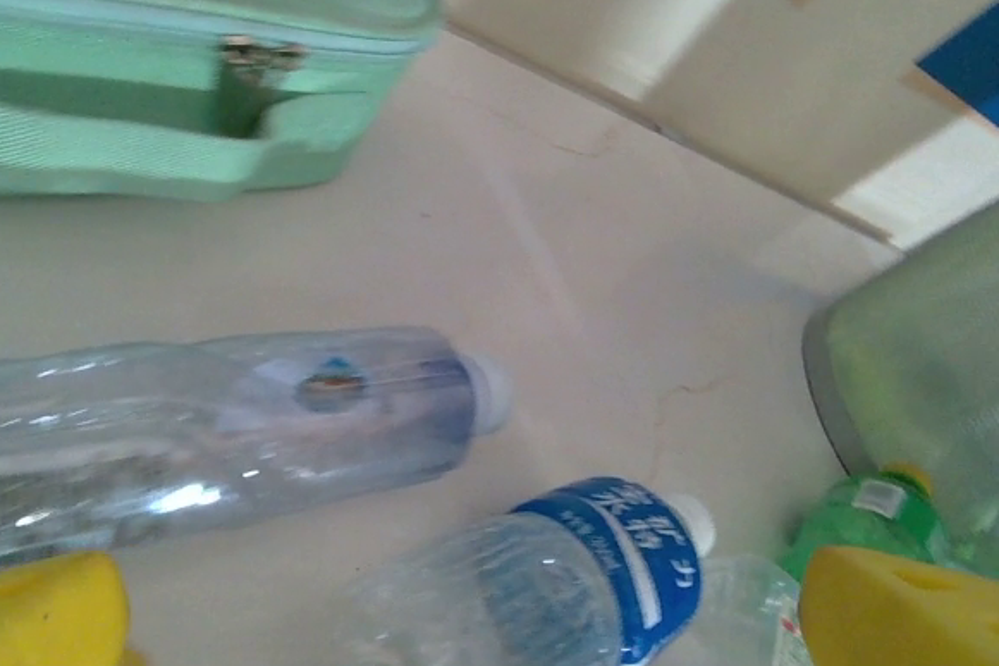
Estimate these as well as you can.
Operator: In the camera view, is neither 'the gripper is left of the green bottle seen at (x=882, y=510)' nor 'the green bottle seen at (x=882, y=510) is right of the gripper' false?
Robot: Yes.
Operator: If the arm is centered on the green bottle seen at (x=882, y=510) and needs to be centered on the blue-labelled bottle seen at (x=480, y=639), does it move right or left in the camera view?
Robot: Left.
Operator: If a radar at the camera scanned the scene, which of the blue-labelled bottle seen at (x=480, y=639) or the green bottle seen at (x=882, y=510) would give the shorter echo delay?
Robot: The blue-labelled bottle.
